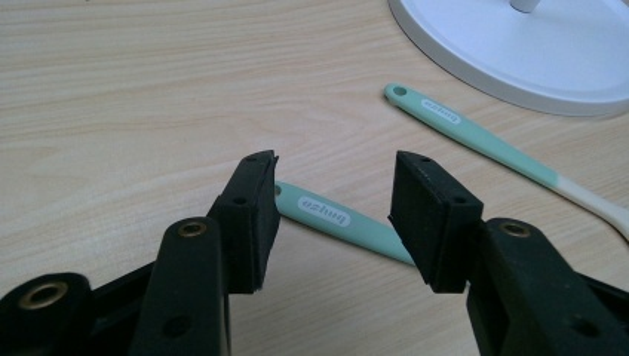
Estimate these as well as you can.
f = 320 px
Let me know the depth of the teal pastry brush at (337,218). 14.2 centimetres.
how far away is the surface at (66,76) from the camera in this shot 17.1 centimetres.
How far do you reckon the surface at (439,238) is from the spatula at (475,137)? 12.0 centimetres.
Need depth of the spatula at (475,137) from the camera. 17.8 centimetres.
In this picture, how far from the camera is the surface at (439,254)? 8.2 centimetres.
Please report how much more distance separates the camera from the surface at (138,82) than from the surface at (439,238). 9.5 centimetres.
Could you tell me how far apart the teal pastry brush at (337,218) and the surface at (439,254) really are? 6.4 centimetres.
